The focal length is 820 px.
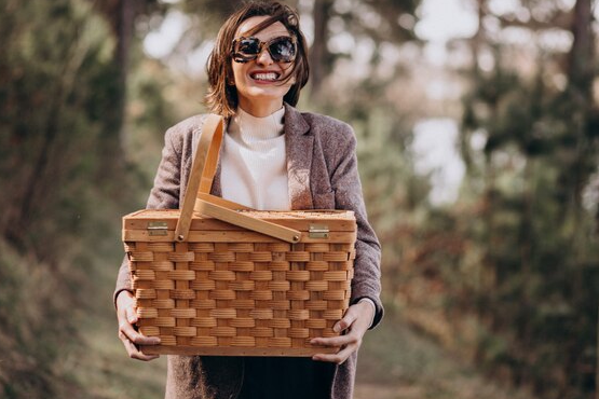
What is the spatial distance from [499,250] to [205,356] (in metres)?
5.87

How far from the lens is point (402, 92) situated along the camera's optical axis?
2709 cm

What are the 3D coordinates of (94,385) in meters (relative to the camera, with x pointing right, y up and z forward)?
(-1.31, -1.19, 5.22)

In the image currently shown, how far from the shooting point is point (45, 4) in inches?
232

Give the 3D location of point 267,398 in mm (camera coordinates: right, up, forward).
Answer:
(-86, -530, 2183)

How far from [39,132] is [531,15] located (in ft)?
20.5

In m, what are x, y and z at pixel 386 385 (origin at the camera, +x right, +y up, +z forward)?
(0.79, -1.67, 7.37)

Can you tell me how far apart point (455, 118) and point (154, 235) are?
6488 mm

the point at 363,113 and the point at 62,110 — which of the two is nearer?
the point at 62,110

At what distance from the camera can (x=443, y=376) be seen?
298 inches

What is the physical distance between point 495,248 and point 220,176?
234 inches

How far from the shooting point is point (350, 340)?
6.44 feet

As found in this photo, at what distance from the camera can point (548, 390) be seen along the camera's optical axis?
23.1ft

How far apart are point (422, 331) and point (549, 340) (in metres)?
4.29

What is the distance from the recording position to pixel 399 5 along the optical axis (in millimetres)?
16506

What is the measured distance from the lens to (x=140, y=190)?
11981 millimetres

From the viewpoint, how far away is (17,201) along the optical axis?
6.18 m

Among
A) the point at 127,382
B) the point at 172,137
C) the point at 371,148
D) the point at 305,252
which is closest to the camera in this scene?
the point at 305,252

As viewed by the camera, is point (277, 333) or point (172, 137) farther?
point (172, 137)

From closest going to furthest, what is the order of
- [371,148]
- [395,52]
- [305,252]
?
[305,252], [371,148], [395,52]

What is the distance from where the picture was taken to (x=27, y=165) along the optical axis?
241 inches

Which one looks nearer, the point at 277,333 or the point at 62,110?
the point at 277,333

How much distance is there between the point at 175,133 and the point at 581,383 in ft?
14.7
